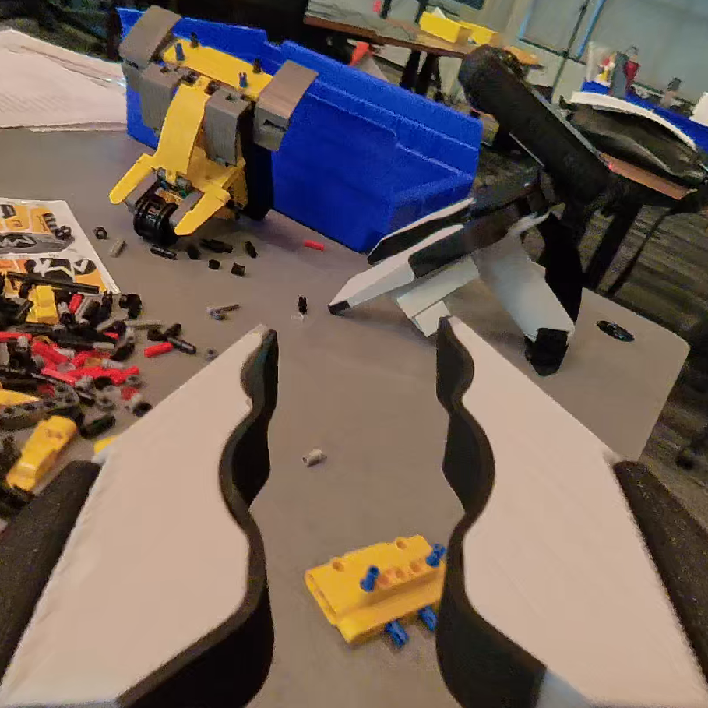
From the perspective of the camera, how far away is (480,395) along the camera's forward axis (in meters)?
0.11

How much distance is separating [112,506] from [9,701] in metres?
0.03

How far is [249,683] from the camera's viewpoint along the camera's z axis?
0.07m

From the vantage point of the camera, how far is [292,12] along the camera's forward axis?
2.22 m

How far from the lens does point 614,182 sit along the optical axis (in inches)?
15.31

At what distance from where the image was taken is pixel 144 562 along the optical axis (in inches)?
3.00

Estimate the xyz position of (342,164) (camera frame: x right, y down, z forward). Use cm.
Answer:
(-0.8, -14.6, 50.9)

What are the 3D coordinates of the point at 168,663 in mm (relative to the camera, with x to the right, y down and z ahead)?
(-19, 33, 64)

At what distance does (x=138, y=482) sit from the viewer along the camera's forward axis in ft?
0.29

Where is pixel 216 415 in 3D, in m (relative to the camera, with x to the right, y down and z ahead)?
(-0.022, 0.011, 0.103)

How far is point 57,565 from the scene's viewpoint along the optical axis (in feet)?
0.25

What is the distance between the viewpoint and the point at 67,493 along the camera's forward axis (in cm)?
8.7

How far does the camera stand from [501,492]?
0.09 meters

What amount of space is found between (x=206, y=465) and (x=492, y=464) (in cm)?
4.3
